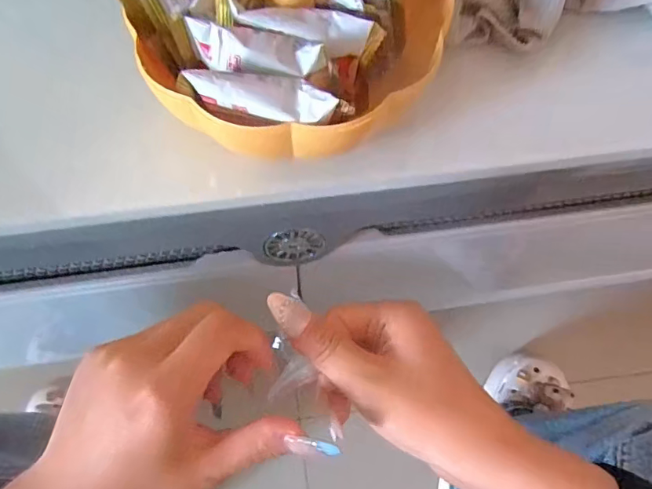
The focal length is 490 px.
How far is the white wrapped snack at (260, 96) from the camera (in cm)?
24.5
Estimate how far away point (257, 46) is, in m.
0.25
